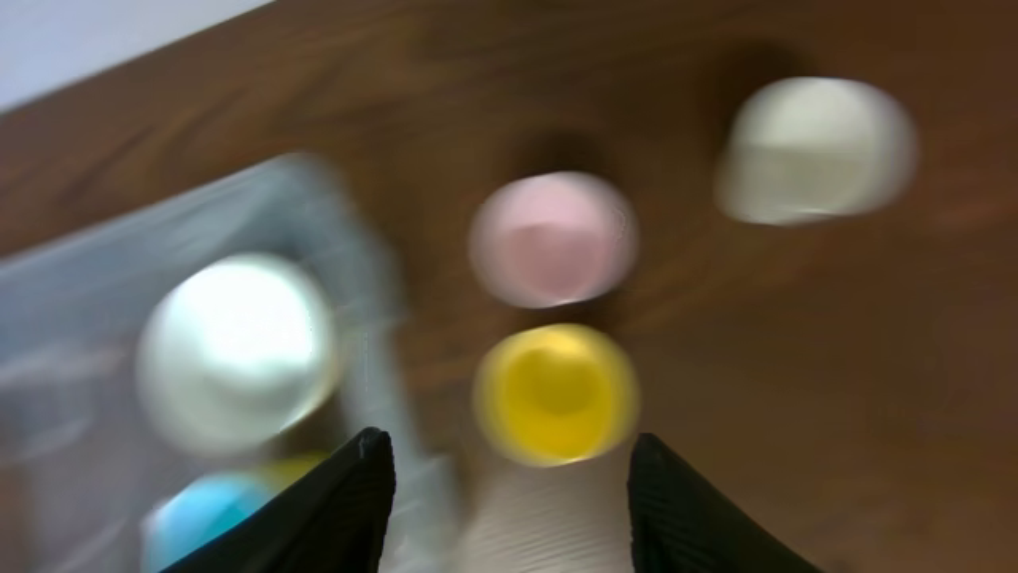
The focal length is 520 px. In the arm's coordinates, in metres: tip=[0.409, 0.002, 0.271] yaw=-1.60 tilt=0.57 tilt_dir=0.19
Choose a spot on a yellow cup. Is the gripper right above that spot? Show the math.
Yellow cup: at (555, 392)
Where the gripper would land: (557, 389)
Offset right in the picture: about -0.001 m
Offset up in the picture: about -0.002 m
Picture right, in the arm's axes = (cos(yaw), sin(yaw)) = (cos(-1.60), sin(-1.60)) = (-0.029, -1.000)
Picture up, in the arm's axes = (-sin(yaw), cos(yaw)) = (1.000, -0.029)
Move = offset right * picture right + offset up * picture up = -0.001 * (-0.029, -1.000) + (-0.002) * (1.000, -0.029) = (-0.002, 0.001) m
New position = tip + move = (0.409, 0.002) + (-0.002, 0.001) = (0.407, 0.003) m
Length of the move = sqrt((-0.002)^2 + 0.001^2) = 0.002 m
Lined up (within 0.02 m)? 0.002 < 0.02, so yes
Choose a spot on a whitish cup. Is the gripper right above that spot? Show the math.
Whitish cup: at (815, 150)
Where the gripper would land: (557, 389)
Offset right in the picture: about 0.159 m
Offset up in the picture: about 0.148 m
Picture right, in the arm's axes = (cos(yaw), sin(yaw)) = (cos(-1.60), sin(-1.60)) = (-0.029, -1.000)
Picture up, in the arm's axes = (-sin(yaw), cos(yaw)) = (1.000, -0.029)
Move = offset right * picture right + offset up * picture up = 0.159 * (-0.029, -1.000) + 0.148 * (1.000, -0.029) = (0.143, -0.163) m
New position = tip + move = (0.409, 0.002) + (0.143, -0.163) = (0.552, -0.161) m
Length of the move = sqrt(0.143^2 + (-0.163)^2) = 0.217 m
Lined up (within 0.02 m)? 0.217 >= 0.02, so no
